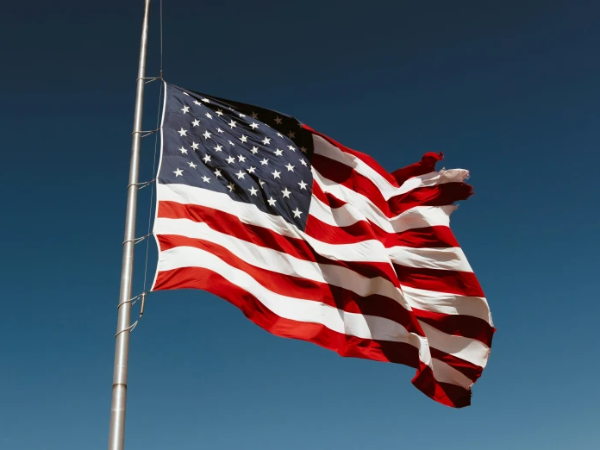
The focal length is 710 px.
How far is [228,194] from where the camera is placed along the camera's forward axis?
14608mm

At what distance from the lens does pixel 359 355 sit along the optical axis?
15535 millimetres

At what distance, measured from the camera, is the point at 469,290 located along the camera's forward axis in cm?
1779

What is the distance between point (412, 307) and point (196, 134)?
6.83 meters

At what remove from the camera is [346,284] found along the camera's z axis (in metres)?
16.0

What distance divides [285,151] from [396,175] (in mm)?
3976

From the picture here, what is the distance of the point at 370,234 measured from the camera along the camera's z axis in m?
17.0

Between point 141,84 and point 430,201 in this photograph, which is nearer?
point 141,84

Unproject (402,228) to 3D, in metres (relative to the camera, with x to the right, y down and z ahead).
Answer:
(2.63, 0.10, 18.44)

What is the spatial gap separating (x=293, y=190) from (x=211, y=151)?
7.55 ft

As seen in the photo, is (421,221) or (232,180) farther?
(421,221)

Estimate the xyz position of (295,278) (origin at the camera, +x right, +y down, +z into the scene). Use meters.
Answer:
(-0.10, 1.13, 14.99)

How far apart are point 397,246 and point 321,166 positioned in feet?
9.26

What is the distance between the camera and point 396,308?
53.5 ft

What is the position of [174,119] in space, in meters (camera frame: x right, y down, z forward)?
(-2.57, -2.16, 14.54)

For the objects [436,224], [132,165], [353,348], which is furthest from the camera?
[436,224]

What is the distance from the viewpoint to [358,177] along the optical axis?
18203mm

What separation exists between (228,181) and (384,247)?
14.4ft

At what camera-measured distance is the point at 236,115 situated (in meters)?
16.0

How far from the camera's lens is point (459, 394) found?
17388mm

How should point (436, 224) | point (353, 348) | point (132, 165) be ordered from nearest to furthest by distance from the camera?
point (132, 165) < point (353, 348) < point (436, 224)

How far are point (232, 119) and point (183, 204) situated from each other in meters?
3.19
